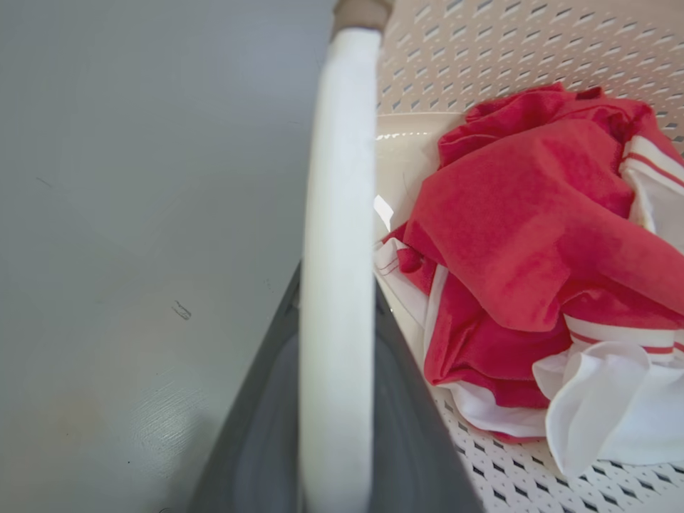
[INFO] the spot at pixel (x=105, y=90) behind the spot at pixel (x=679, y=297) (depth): 0.145 m
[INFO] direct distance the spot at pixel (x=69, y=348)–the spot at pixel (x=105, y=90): 0.235 m
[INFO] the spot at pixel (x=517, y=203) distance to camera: 0.158 m
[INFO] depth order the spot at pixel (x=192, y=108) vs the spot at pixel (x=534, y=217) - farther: the spot at pixel (x=192, y=108)
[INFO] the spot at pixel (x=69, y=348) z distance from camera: 0.279 m
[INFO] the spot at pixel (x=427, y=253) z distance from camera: 0.185 m
